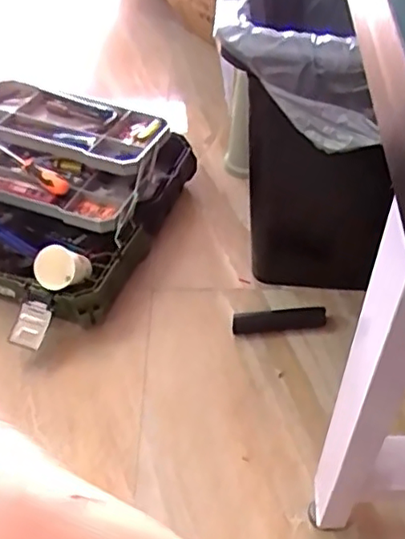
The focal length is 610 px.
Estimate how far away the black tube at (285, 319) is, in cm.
113.9
